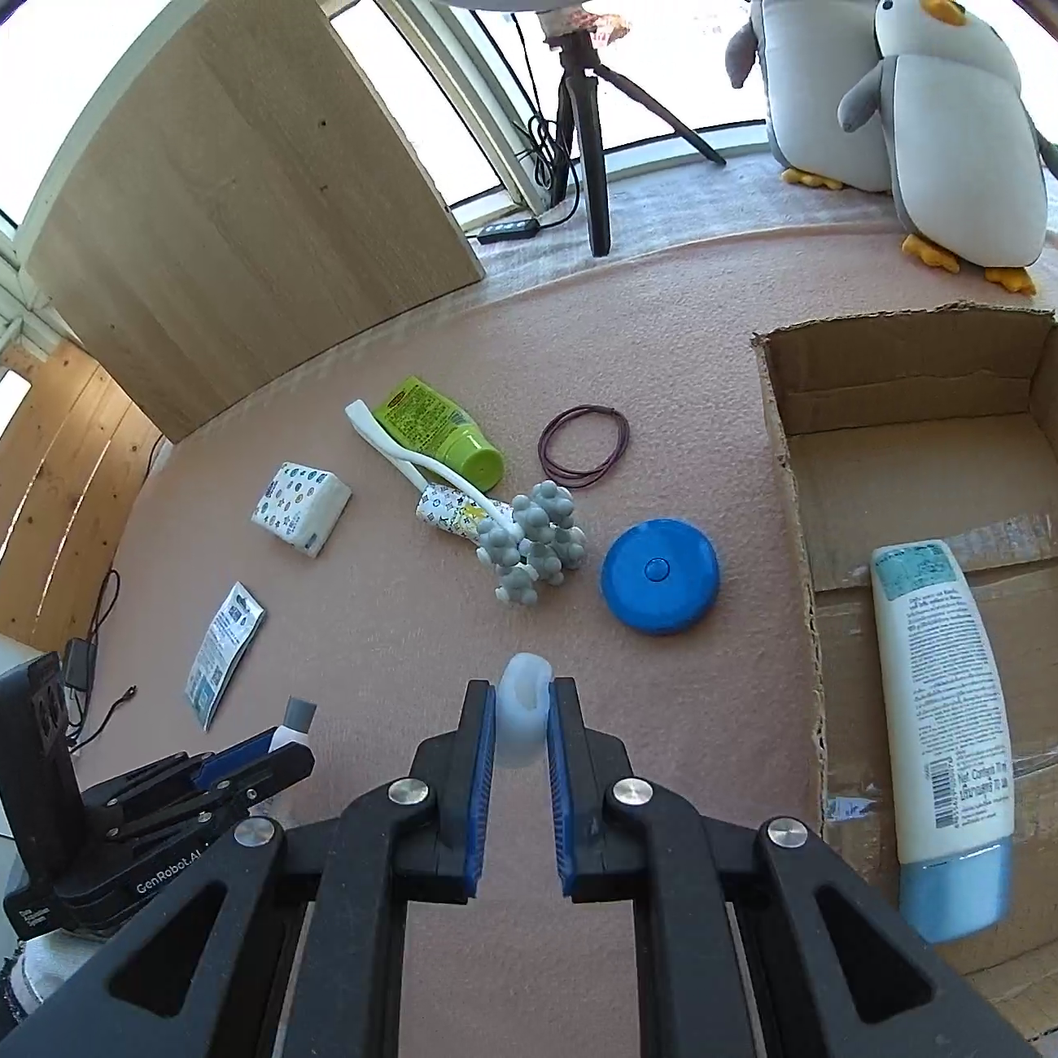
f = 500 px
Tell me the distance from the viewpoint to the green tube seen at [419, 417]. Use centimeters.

31.8 centimeters.

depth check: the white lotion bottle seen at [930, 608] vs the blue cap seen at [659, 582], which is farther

The blue cap is farther.

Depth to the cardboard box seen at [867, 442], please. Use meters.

Roughly 0.183 meters.

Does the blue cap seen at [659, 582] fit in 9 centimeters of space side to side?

yes

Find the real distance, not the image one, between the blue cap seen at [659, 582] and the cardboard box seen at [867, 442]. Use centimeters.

Looks like 11.9 centimeters.

